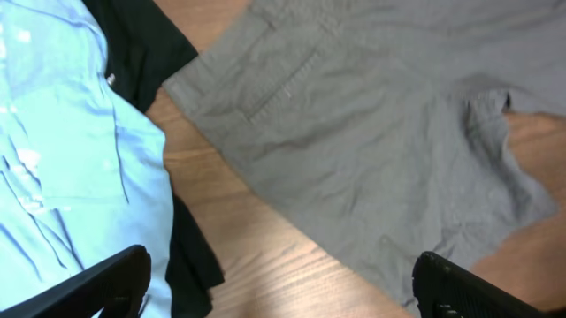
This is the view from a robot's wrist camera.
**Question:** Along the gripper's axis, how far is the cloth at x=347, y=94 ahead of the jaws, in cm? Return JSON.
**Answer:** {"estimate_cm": 32.8}

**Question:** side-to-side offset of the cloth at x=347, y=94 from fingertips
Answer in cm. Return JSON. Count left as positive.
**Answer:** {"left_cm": -8.7}

